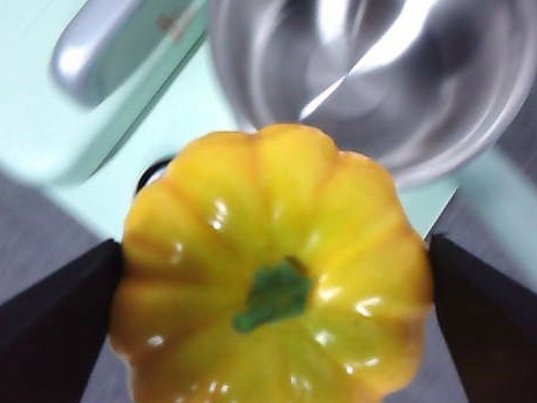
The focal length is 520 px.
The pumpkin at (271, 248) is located 2.1 centimeters from the end effector's fingertips.
